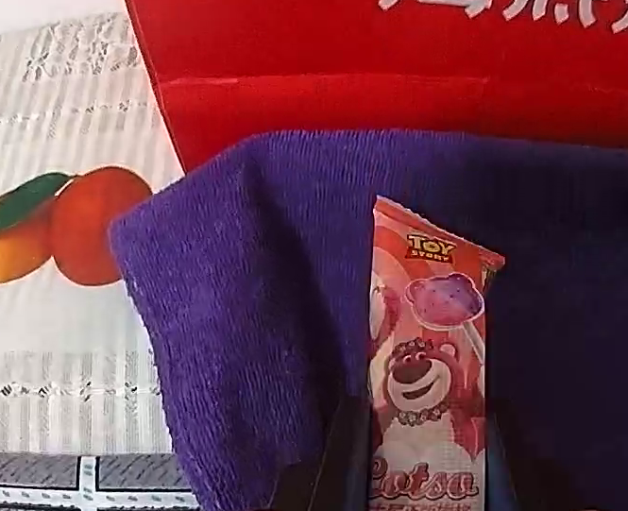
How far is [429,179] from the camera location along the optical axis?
170 millimetres

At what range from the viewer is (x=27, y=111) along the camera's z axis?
23.0 centimetres

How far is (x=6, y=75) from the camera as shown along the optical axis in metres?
0.241

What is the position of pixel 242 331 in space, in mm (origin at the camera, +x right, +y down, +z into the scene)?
(-18, 19, 144)

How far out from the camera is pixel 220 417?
133 millimetres

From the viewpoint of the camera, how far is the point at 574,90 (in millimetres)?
163

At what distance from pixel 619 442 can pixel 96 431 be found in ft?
0.530

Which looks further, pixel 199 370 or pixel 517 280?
pixel 517 280

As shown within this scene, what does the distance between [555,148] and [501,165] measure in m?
0.019

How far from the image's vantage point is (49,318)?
0.603 feet

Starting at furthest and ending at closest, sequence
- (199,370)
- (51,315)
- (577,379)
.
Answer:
(51,315), (577,379), (199,370)

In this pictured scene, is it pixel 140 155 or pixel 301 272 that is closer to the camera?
pixel 301 272

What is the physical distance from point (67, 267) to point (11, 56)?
0.131 m

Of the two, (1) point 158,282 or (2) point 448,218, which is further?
(2) point 448,218

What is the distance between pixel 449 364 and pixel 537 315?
6.8cm

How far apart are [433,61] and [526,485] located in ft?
0.390

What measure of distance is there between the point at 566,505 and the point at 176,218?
0.400 ft

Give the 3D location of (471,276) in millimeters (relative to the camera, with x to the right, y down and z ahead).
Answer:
(36, 5, 131)

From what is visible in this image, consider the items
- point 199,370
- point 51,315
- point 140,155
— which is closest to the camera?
point 199,370

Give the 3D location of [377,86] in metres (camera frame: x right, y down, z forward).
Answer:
(0.018, -0.050, 0.167)

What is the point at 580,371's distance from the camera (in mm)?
165

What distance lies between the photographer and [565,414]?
16.0 centimetres

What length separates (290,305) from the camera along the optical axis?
0.520 feet
